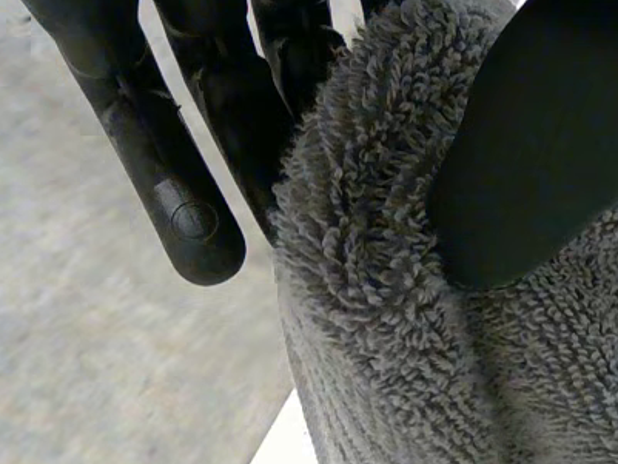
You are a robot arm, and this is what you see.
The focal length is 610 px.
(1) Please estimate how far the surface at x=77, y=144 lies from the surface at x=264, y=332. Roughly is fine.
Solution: approx. 27 centimeters
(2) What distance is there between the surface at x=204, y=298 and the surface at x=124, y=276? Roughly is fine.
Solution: approx. 8 centimeters
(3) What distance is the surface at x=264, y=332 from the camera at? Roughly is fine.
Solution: approx. 67 centimeters
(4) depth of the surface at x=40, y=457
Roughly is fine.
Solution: approx. 58 centimeters
